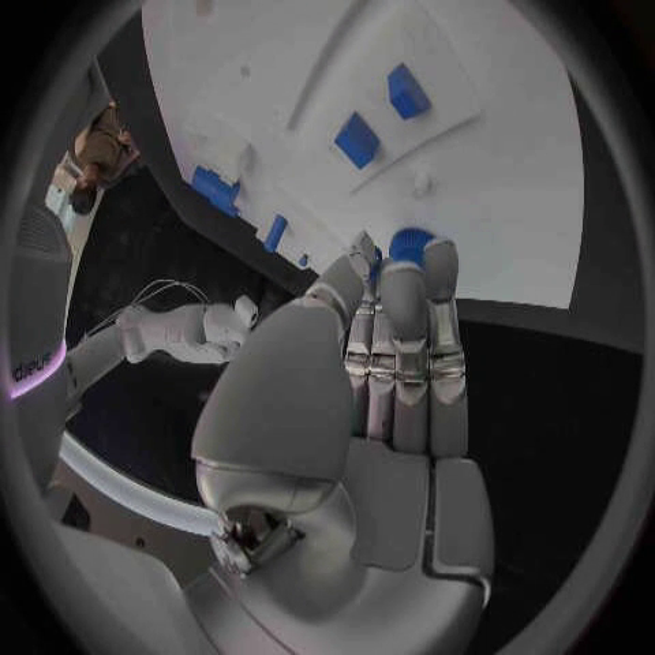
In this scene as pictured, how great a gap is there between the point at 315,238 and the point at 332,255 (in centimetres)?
3.5

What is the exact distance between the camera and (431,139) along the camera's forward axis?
75 millimetres

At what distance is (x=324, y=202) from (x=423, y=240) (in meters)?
0.102

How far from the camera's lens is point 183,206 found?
0.411 metres

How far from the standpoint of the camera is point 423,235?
0.139 m

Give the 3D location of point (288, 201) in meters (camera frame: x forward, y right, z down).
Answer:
(0.185, -0.045, -0.113)

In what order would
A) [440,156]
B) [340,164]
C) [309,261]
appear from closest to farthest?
[440,156] < [340,164] < [309,261]

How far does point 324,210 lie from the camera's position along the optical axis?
0.185 meters

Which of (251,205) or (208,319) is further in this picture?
(208,319)

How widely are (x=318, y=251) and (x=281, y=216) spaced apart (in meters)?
0.070

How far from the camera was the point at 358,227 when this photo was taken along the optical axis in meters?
0.181

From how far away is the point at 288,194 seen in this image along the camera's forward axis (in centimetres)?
18.2

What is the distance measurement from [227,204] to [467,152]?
25.5 cm

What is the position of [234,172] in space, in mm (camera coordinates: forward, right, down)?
(148, -96, -126)

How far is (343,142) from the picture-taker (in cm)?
8.2

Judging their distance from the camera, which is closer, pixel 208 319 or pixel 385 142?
pixel 385 142

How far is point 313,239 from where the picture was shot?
22.9cm

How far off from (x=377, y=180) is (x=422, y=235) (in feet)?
0.176

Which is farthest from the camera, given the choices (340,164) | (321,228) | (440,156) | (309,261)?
(309,261)

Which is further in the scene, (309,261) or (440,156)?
(309,261)

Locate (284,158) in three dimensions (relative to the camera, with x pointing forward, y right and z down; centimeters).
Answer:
(14.0, -4.0, -12.4)

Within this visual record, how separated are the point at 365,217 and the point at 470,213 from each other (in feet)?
0.312

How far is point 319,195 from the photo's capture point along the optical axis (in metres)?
0.166
